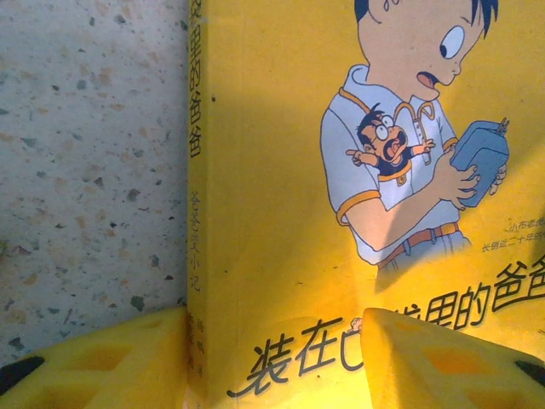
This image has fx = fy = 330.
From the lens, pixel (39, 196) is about 3.0in away.
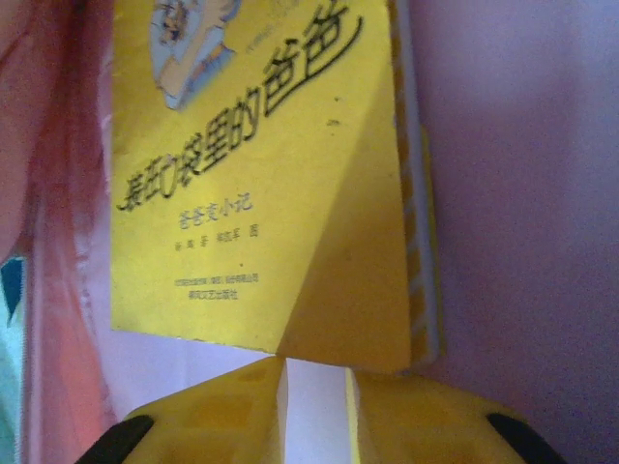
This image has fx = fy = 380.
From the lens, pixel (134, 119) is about 6.2in away.
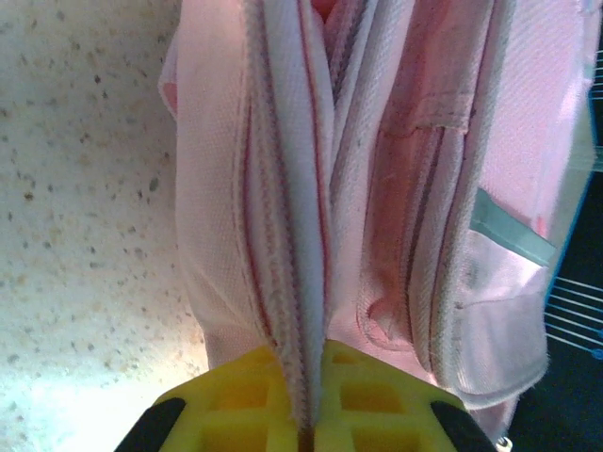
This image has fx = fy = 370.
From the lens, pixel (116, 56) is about 5.1in away.
